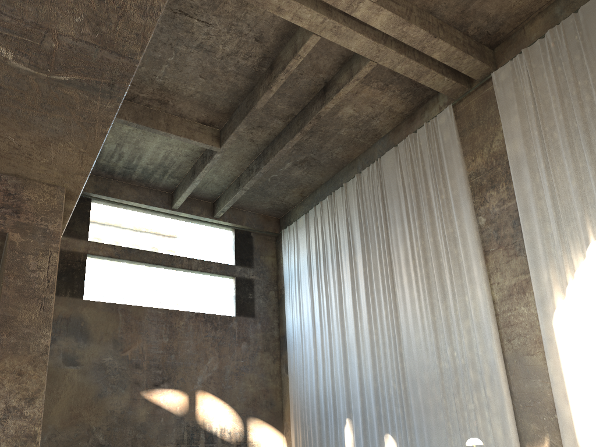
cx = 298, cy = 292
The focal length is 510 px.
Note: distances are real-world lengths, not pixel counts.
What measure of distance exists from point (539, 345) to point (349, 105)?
7225 mm

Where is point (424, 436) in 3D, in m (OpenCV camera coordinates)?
(2.77, 3.15, 11.23)

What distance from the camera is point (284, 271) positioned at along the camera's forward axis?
17324 millimetres

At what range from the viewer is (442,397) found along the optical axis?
35.5 ft

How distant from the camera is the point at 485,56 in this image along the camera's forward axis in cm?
1087

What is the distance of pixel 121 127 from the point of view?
13044 mm

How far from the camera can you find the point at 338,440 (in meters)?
13.8

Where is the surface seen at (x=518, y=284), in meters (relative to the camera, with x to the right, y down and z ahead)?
(4.26, -0.16, 9.89)

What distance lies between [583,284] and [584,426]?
235 centimetres

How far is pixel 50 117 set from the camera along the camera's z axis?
4.15 metres

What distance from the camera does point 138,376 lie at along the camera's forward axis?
14436mm

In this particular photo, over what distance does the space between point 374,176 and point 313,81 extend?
3.16 metres

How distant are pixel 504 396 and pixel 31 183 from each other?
854 centimetres

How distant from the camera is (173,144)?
13.8 m

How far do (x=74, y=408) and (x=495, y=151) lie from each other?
1192 centimetres

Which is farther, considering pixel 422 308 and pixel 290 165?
pixel 290 165

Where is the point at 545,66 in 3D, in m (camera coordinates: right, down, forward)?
(4.72, -4.32, 9.77)

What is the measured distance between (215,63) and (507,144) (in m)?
6.37

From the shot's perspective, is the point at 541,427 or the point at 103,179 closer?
the point at 541,427

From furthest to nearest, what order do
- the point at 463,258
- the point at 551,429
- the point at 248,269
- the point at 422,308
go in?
the point at 248,269 > the point at 422,308 > the point at 463,258 > the point at 551,429

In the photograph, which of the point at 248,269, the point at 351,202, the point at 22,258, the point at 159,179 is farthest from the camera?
the point at 248,269

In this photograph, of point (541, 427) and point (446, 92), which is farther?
point (446, 92)

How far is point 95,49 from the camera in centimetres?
349
